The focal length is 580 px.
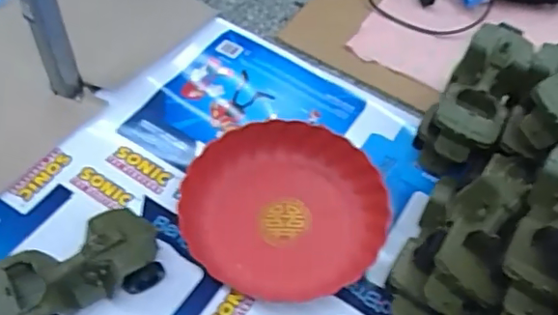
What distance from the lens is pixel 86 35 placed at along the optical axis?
0.946 meters

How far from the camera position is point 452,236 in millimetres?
567

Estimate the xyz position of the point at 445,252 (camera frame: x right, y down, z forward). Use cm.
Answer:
(16.1, 9.2, 55.3)

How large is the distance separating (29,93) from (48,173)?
0.156 meters

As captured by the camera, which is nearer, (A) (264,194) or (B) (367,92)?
(A) (264,194)

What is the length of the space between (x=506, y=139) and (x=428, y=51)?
0.270 metres

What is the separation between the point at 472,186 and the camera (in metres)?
0.625

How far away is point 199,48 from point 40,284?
1.446ft

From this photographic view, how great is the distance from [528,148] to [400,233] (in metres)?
0.190

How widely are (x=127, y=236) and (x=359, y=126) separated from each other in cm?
36.4

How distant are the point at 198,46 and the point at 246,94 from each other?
121 mm

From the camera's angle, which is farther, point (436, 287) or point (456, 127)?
point (456, 127)

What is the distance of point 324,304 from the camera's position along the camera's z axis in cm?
65.3

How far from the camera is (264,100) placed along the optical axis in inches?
33.27

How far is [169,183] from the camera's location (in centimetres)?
73.2

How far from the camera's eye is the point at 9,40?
86.2 cm

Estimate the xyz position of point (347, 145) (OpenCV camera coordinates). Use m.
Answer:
(0.087, -0.015, 0.740)

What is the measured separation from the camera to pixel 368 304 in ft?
2.195

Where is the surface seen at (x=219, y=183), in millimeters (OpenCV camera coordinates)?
(-74, 32, 733)

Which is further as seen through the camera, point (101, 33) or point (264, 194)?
point (101, 33)

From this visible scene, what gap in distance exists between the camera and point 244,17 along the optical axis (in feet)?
3.079

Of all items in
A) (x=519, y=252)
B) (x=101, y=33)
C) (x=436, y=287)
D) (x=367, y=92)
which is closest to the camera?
(x=519, y=252)

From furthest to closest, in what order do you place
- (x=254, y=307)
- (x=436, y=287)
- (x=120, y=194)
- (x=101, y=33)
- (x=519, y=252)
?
(x=101, y=33) > (x=120, y=194) > (x=254, y=307) > (x=436, y=287) > (x=519, y=252)
